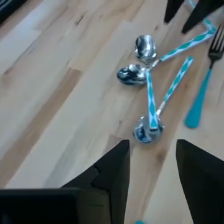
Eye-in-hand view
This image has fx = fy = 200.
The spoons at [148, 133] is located six inches from the end effector's fingertips.
